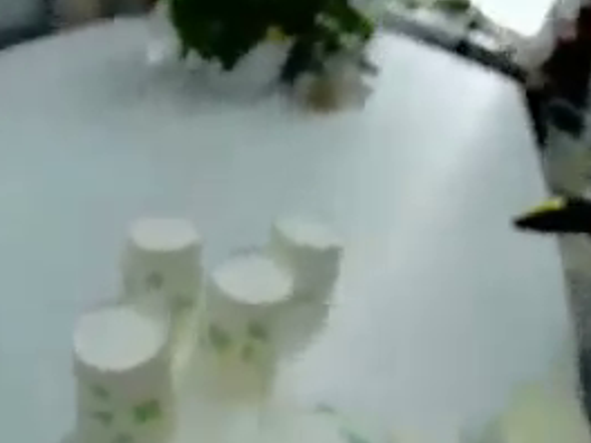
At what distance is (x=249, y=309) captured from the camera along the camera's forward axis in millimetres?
271

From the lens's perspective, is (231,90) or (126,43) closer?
(231,90)

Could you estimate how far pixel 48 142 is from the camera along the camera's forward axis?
0.57m

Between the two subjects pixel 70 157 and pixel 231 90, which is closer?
pixel 70 157

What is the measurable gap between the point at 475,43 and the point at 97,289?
312.2cm

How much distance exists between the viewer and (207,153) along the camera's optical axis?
1.976 ft

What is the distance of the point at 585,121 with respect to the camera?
2626 mm

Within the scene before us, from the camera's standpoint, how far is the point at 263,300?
0.27 meters

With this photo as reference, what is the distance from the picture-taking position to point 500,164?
2.735 feet

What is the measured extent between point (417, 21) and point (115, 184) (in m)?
3.17

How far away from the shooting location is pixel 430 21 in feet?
10.80

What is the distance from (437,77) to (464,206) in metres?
0.86

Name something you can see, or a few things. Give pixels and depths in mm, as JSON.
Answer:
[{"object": "green potted plant", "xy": [251, 1], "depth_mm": 658}]

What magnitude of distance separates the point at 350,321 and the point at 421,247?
0.17 metres

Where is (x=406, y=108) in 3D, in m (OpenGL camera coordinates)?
(0.219, 0.243, -0.963)

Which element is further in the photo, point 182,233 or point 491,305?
point 491,305

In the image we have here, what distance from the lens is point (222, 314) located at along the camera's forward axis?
27.4 cm

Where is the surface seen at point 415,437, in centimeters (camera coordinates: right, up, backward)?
(8.4, -15.3, -30.7)
